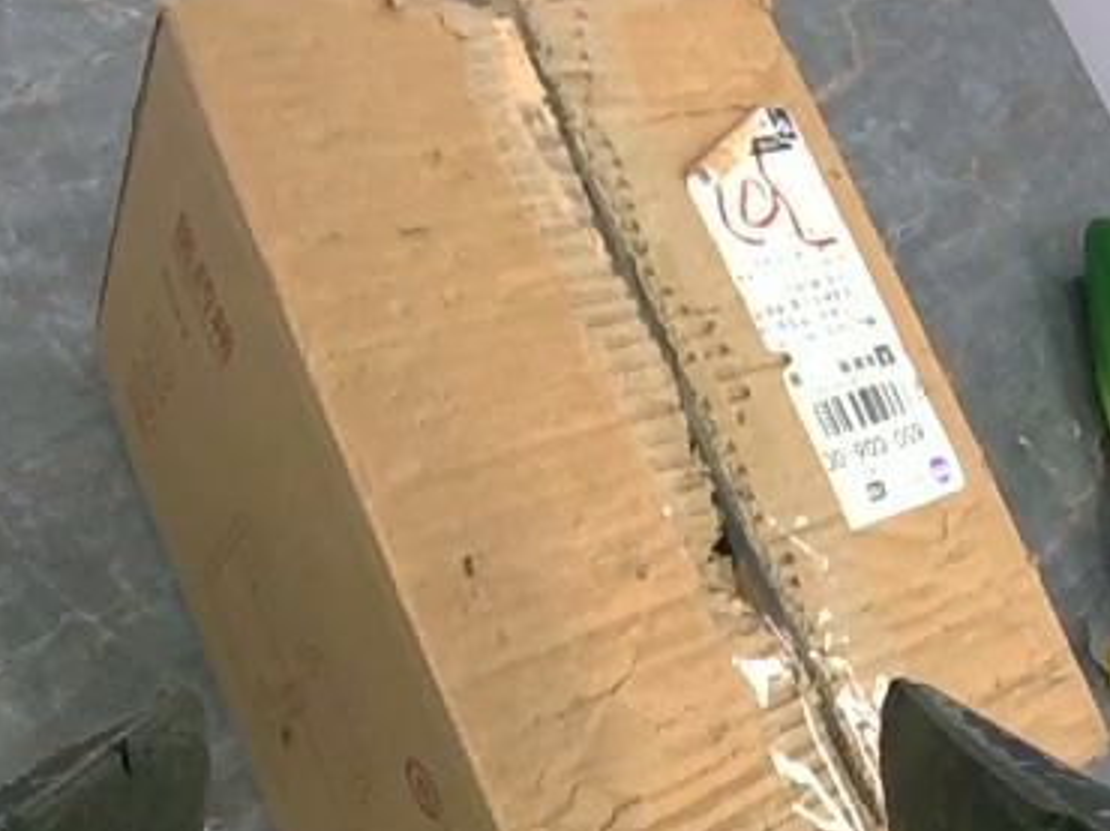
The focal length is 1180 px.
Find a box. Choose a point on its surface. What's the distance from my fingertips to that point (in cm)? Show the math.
Where the fingertips would meet: at (539, 720), depth: about 14.9 cm
Box: at (502, 487), depth: about 26.6 cm
Forward = object depth - fingertip depth = 26.6 - 14.9 = 11.7 cm
Right of the fingertips: about -1.0 cm
Down from the fingertips: about -3.7 cm
Total distance = sqrt(forward^2 + right^2 + down^2) = sqrt(11.7^2 + (-1.0)^2 + (-3.7)^2) = 12.3 cm
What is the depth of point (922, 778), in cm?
13.2
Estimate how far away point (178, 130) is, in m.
0.278
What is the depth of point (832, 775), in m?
0.284
